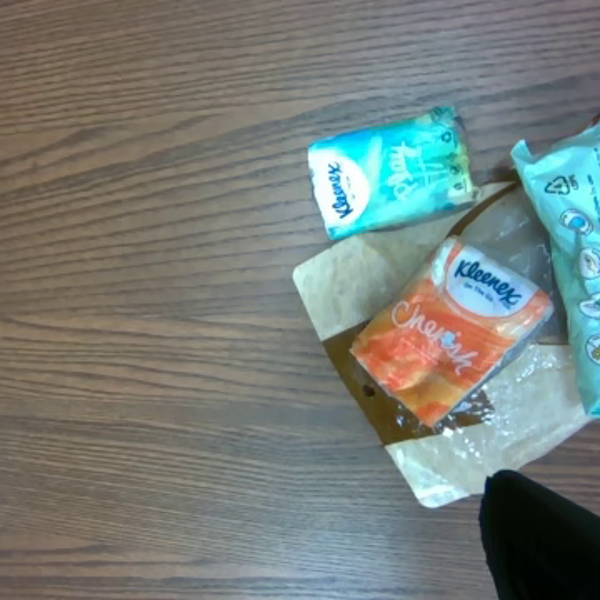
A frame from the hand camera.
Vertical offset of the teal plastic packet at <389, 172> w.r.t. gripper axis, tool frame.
Up by 1.8 cm

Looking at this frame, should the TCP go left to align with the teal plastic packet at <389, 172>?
No

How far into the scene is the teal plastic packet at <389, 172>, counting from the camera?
Approximately 26.2 cm

